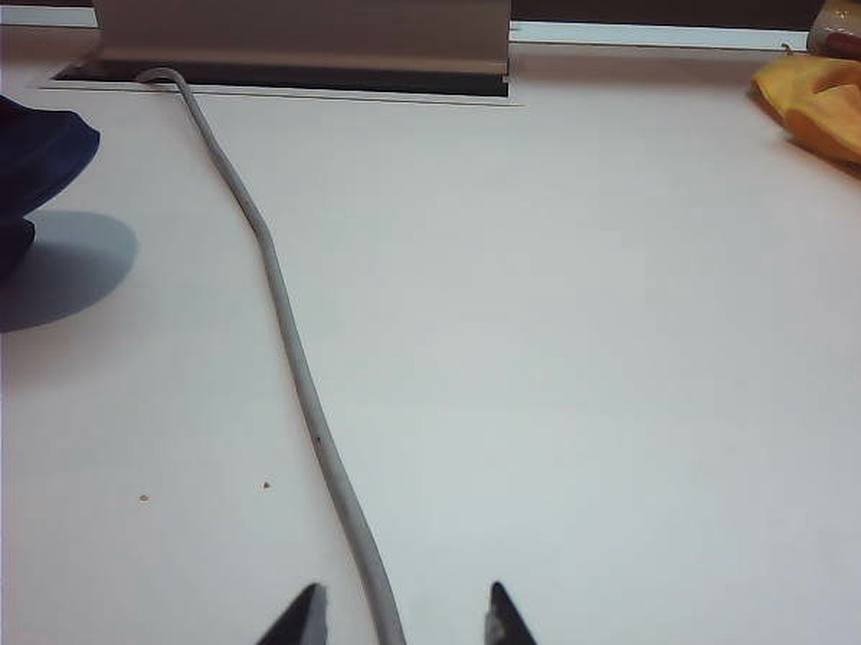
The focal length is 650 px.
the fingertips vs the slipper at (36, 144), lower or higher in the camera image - lower
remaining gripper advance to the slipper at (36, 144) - 21 cm
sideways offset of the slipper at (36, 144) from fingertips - 17 cm to the left
